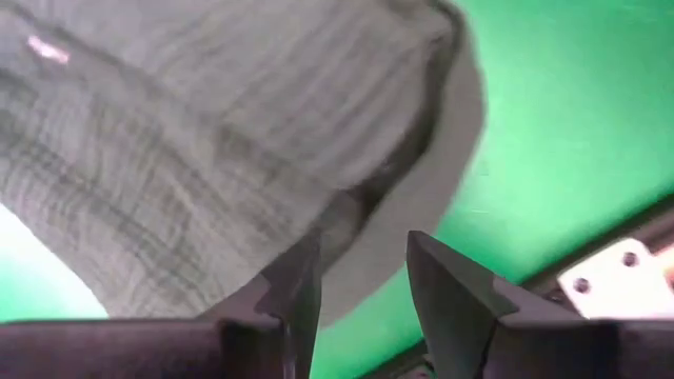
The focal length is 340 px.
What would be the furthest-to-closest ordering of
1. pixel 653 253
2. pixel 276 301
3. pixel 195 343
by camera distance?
pixel 653 253, pixel 276 301, pixel 195 343

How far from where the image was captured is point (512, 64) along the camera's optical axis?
212 millimetres

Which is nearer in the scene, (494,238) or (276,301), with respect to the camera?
(276,301)

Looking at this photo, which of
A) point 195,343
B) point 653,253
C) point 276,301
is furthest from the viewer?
point 653,253

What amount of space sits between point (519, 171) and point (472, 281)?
0.175 m

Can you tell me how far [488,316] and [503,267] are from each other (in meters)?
0.191

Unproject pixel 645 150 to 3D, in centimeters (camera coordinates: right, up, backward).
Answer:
(19.2, 2.5, -21.1)

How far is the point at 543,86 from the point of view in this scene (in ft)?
0.695

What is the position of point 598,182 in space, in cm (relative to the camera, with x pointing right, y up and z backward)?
(16.8, 0.5, -21.7)

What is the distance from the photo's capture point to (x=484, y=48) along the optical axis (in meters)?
0.212

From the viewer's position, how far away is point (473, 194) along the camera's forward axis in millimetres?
227

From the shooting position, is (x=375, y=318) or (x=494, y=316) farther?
(x=375, y=318)

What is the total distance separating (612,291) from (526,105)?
126 mm

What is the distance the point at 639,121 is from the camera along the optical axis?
8.24 inches

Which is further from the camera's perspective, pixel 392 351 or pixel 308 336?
pixel 392 351

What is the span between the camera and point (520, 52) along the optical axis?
0.689 feet

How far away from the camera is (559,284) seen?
0.210 metres

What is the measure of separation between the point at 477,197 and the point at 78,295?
316 millimetres

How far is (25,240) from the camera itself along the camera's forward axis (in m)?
0.270

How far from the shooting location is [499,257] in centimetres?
23.2

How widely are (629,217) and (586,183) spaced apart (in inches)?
1.38

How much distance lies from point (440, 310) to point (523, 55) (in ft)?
0.624

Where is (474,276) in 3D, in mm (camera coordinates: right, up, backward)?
(28, -18, -71)
